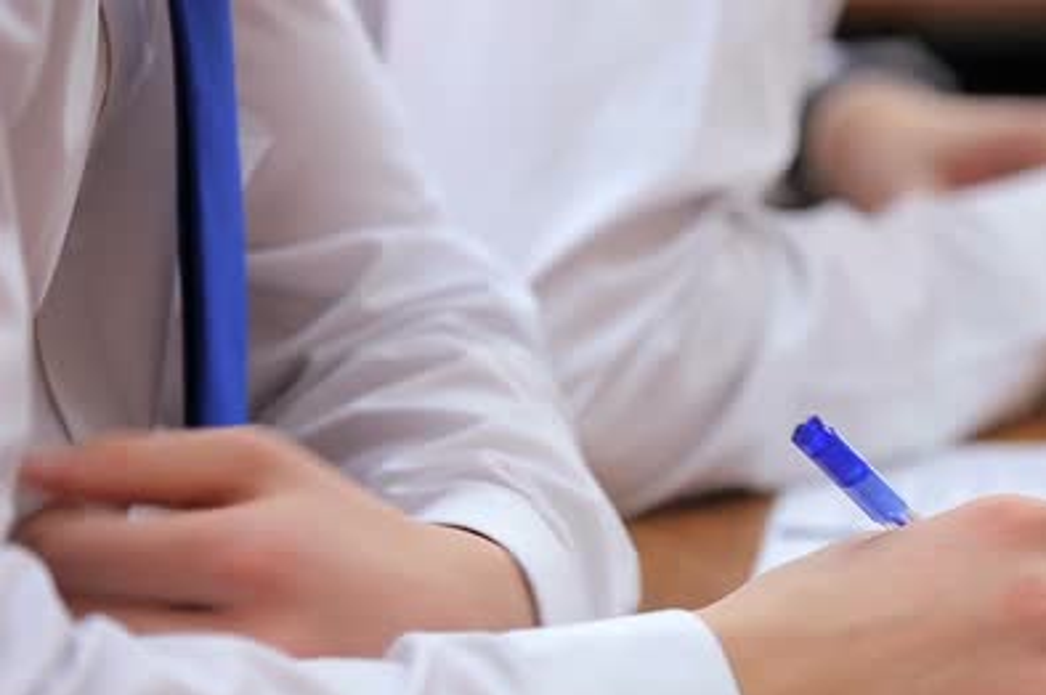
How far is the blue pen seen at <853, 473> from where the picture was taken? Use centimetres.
123.2 cm
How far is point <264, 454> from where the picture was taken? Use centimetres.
118.7 cm
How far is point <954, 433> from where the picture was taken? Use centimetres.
161.4 cm
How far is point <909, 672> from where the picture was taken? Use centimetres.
118.9 cm
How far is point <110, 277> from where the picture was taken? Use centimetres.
129.7 cm
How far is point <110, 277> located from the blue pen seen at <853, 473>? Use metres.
0.268 m
